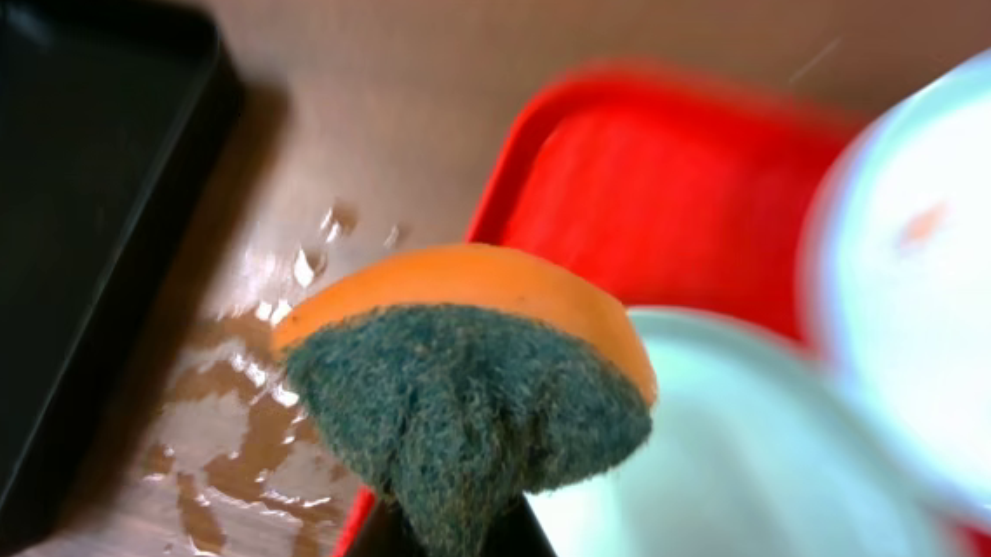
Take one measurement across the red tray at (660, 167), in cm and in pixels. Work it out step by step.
Physical size: about 13.3 cm
Edges: (504, 151), (802, 225)
Apparent size = sqrt((802 - 504)^2 + (225 - 151)^2) = 307 px
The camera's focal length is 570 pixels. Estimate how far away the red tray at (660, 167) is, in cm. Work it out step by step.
Depth = focal length * physical size / apparent size = 570 * 13.3 / 307 = 24.7 cm
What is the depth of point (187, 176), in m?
0.26
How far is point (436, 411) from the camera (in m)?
0.07
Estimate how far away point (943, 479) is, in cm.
20.6
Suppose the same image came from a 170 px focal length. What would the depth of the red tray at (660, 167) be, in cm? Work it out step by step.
Depth = focal length * physical size / apparent size = 170 * 13.3 / 307 = 7.4 cm
